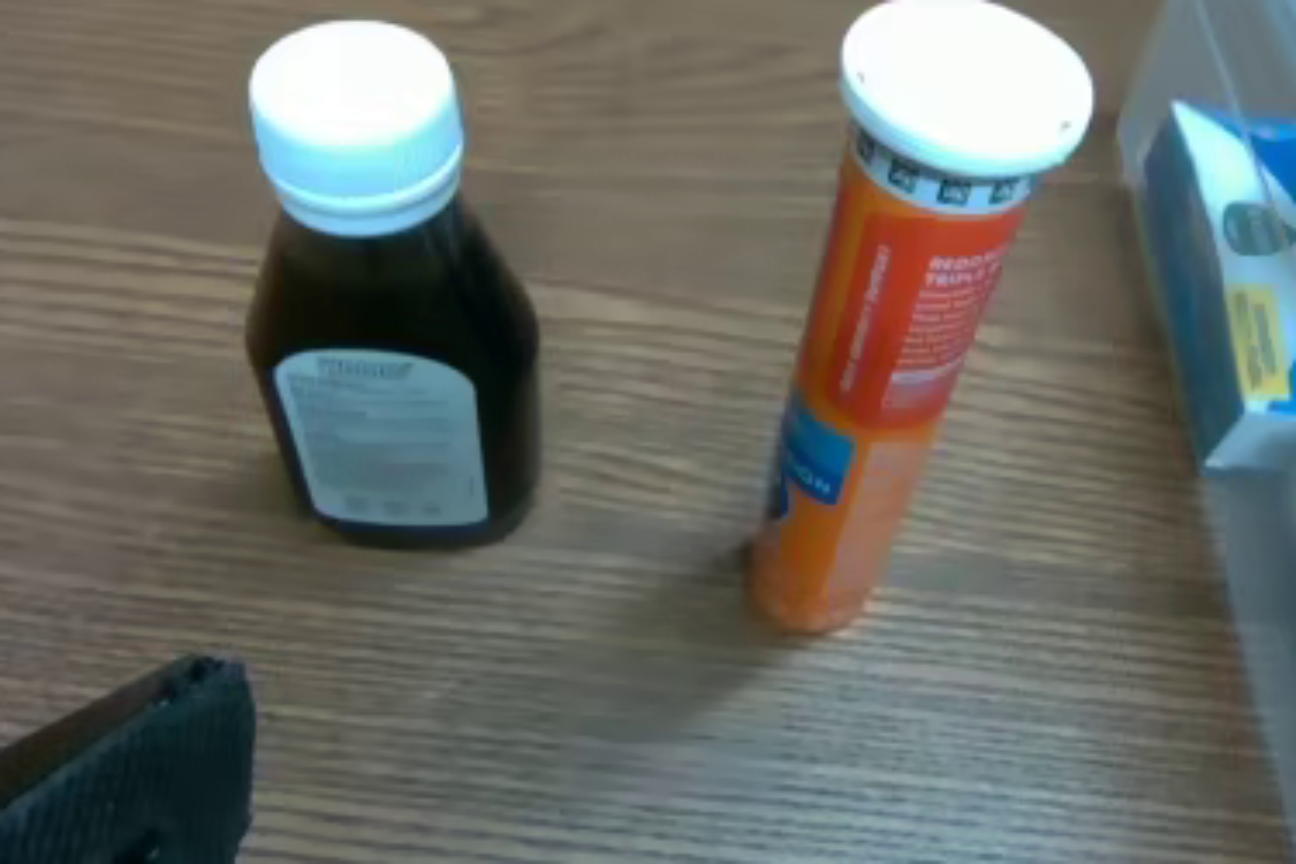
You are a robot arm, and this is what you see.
Prompt: If the white cap at 357,122 is nudged a bit to the right in the camera view, does the horizontal gap between it and the orange tube shrink?
a. yes
b. no
Response: a. yes

Prompt: Is the orange tube farther from the right or left edge of the photo?
a. left
b. right
Response: a. left

